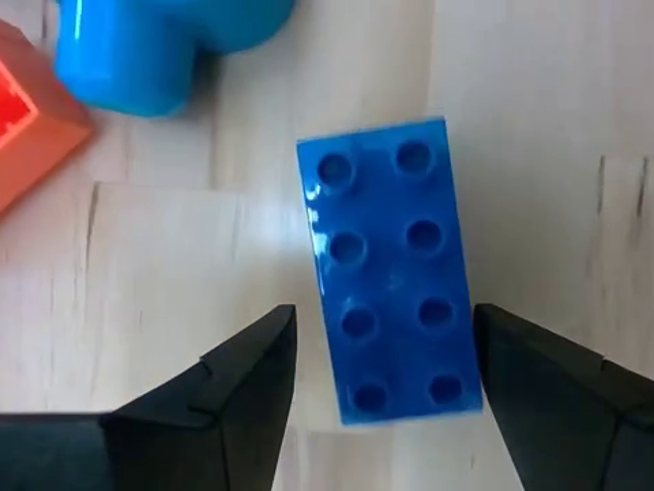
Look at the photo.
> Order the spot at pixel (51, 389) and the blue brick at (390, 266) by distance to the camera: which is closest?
the blue brick at (390, 266)
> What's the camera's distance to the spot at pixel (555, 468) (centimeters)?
approximately 7.2 centimeters
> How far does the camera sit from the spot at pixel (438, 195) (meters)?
approximately 0.088 meters
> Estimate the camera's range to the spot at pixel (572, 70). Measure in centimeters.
approximately 10.5 centimeters
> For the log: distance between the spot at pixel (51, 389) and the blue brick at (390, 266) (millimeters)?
approximately 104 millimeters
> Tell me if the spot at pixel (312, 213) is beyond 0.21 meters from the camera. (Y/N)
N
